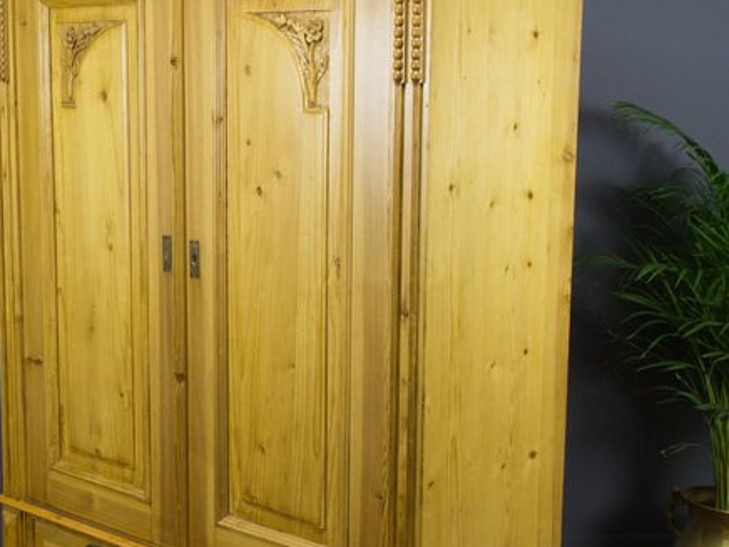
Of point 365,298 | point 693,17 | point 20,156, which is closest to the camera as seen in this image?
point 365,298

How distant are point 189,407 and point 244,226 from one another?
46 centimetres

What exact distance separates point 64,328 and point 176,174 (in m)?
0.58

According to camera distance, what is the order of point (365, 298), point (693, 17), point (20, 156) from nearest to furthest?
1. point (365, 298)
2. point (20, 156)
3. point (693, 17)

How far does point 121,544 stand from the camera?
9.82ft

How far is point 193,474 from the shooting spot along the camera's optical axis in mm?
2844

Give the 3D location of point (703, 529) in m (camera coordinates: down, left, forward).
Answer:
(0.67, -0.88, 3.47)

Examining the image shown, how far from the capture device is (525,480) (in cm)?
275

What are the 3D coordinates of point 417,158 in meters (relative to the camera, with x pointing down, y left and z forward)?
(-0.22, -0.10, 2.38)

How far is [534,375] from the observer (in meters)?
2.71

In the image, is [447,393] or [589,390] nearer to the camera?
[447,393]

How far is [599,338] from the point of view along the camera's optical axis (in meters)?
3.81

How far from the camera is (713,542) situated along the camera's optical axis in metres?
3.44

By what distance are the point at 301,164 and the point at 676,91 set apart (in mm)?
1561

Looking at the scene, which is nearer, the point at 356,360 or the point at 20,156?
the point at 356,360

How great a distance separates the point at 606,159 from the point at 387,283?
1449 mm

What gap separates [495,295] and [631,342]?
51.6 inches

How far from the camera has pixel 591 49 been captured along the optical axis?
12.0 ft

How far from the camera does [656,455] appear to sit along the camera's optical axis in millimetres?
3880

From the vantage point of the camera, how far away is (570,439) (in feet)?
12.6

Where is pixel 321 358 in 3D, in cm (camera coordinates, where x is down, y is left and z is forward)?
(18, 9, 260)

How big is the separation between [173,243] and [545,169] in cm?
82

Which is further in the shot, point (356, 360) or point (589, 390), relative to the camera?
point (589, 390)
